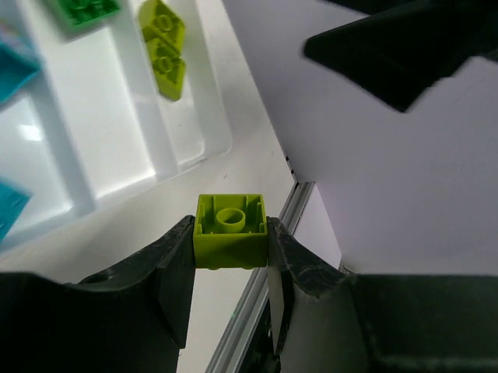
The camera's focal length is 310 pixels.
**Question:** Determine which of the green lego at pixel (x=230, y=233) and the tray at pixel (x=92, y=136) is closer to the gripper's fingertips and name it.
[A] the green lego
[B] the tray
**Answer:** A

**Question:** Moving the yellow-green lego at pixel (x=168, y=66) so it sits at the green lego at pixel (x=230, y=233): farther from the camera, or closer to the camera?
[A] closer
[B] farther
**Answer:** A

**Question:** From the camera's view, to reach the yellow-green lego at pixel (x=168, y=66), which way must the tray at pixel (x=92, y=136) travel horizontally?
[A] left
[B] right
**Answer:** B

